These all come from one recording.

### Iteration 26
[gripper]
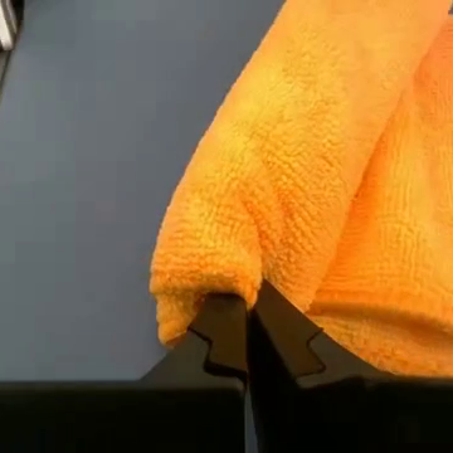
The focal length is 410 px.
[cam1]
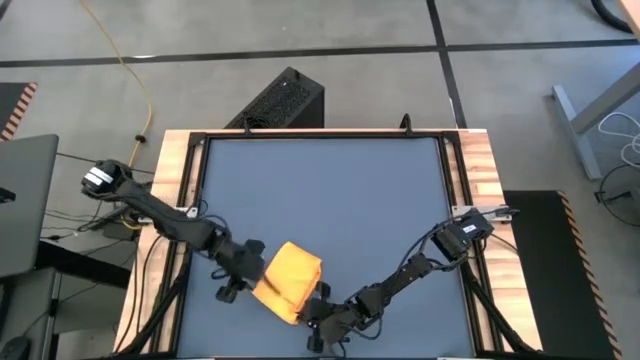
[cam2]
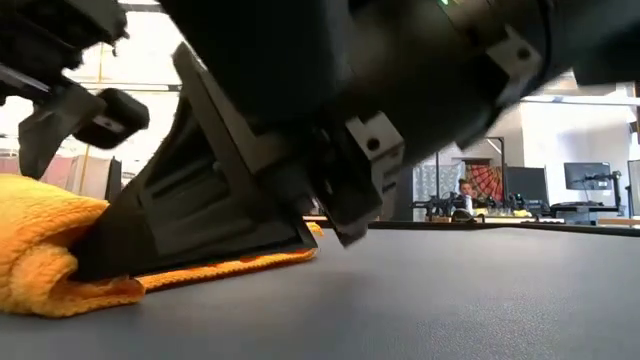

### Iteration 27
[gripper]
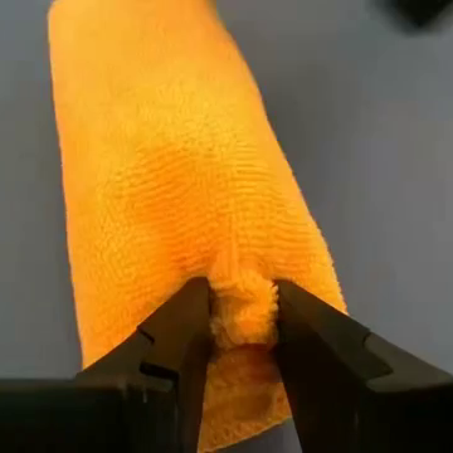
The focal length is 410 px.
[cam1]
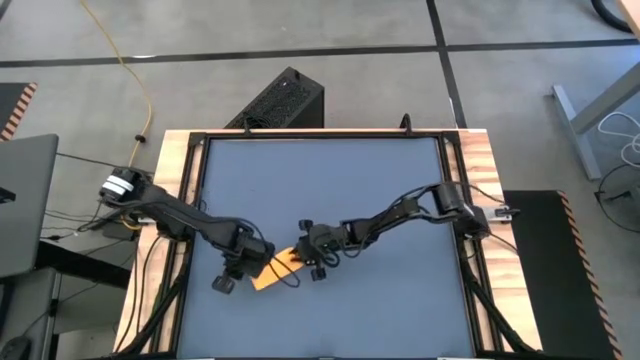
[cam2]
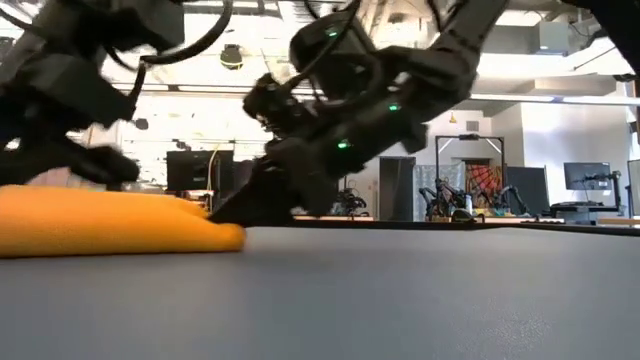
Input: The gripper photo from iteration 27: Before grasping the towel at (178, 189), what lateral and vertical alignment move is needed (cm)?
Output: 1.6 cm left, 2.5 cm up.
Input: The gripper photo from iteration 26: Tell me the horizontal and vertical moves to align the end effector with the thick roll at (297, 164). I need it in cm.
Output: 2.0 cm right, 3.1 cm up.
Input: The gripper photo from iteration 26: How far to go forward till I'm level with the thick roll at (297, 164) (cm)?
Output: 2.4 cm.
